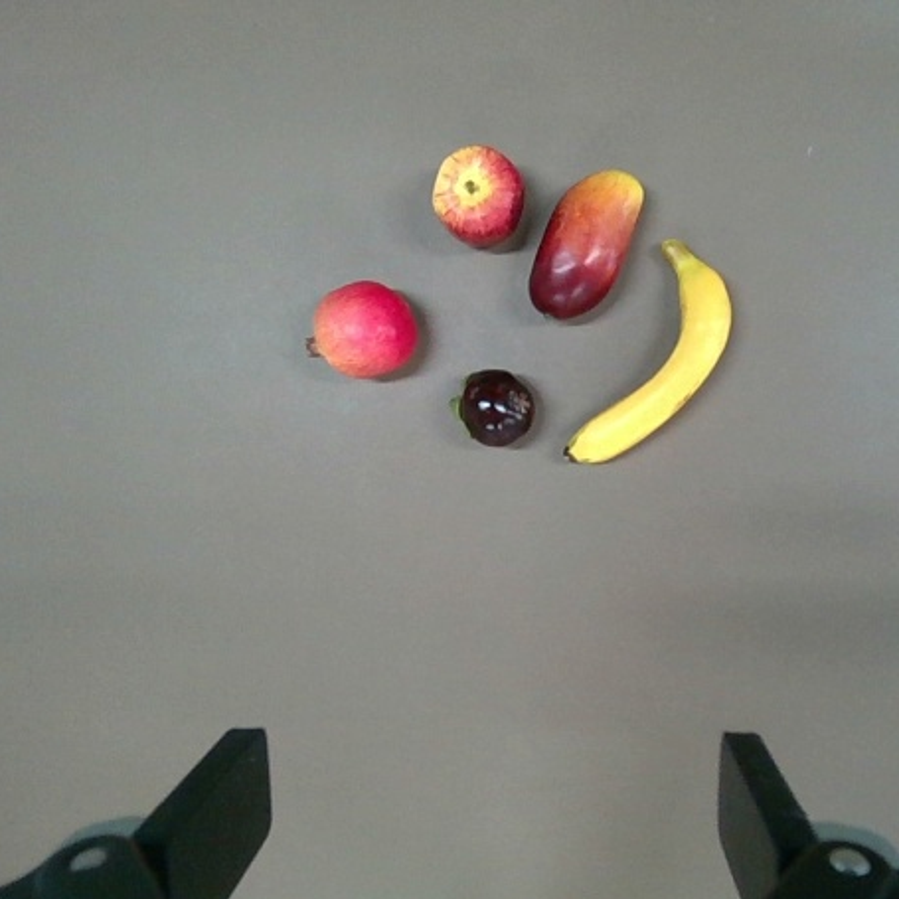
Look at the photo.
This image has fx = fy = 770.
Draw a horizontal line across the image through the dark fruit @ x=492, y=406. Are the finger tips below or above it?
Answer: The finger tips appear below the dark fruit @ x=492, y=406 in the image.
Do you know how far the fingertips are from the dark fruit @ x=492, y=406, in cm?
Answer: Measured from the fingertips, the dark fruit @ x=492, y=406 is 44.3 cm away.
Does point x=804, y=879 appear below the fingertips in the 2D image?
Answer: Yes.
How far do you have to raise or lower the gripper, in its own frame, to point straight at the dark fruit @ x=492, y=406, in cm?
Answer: The TCP, moving up or down in the gripper frame to center on the dark fruit @ x=492, y=406, needs to go 8.3 cm up.
